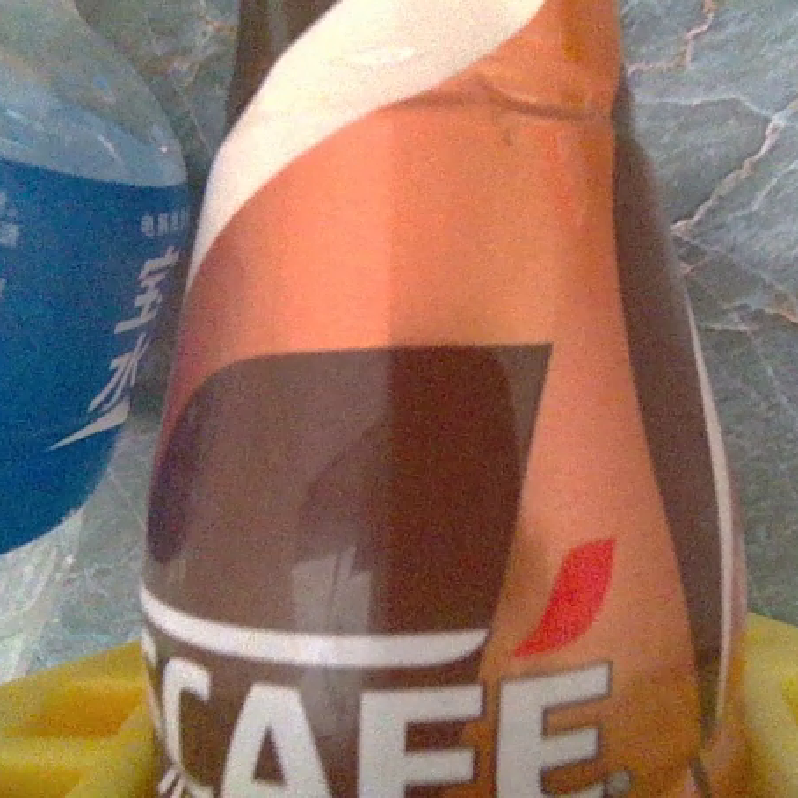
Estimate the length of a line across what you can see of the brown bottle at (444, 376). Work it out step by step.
True size ≈ 5.0 cm
Edges: (173, 376), (705, 376)
Size in the image = 705 - 173 = 532 px
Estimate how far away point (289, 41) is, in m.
0.06
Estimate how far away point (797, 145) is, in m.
0.08
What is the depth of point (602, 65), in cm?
6.4
